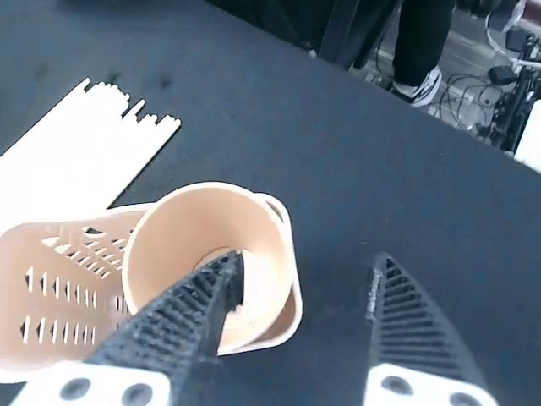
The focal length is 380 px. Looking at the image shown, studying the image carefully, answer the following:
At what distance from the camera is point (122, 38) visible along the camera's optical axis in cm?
44.4

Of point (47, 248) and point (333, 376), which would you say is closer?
point (47, 248)

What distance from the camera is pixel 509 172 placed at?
44.5cm

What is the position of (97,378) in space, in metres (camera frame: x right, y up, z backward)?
(-0.033, -0.036, -0.076)

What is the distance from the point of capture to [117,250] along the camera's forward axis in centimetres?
27.5

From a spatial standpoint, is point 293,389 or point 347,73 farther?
point 347,73

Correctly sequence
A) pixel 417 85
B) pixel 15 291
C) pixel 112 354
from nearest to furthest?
1. pixel 112 354
2. pixel 15 291
3. pixel 417 85

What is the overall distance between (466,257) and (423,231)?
51 mm

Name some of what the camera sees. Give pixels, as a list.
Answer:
- top cup [194,245]

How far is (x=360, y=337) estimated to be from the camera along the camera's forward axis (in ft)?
1.198

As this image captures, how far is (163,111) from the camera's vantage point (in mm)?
417

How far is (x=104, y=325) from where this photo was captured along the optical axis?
0.310 metres

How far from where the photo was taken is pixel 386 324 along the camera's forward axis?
0.097 meters

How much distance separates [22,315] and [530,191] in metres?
0.499

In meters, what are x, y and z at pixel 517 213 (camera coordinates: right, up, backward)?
(0.281, -0.018, -0.430)

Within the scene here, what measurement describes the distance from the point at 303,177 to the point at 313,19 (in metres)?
0.277

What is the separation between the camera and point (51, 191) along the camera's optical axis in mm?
362

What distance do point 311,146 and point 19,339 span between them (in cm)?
31.6
